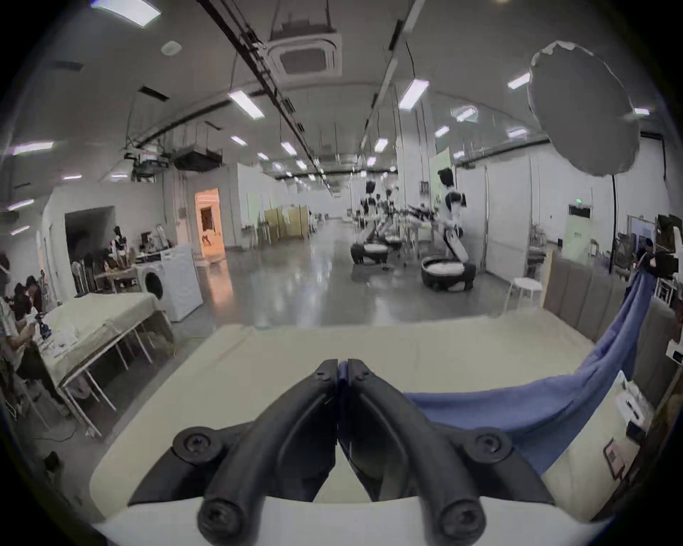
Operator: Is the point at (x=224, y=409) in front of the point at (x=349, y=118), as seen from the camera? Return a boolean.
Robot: True
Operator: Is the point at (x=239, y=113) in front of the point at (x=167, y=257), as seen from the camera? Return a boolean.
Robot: False
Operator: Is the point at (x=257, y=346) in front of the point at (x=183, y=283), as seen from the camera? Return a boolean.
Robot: True
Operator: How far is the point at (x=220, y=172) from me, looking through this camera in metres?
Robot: About 5.51 m
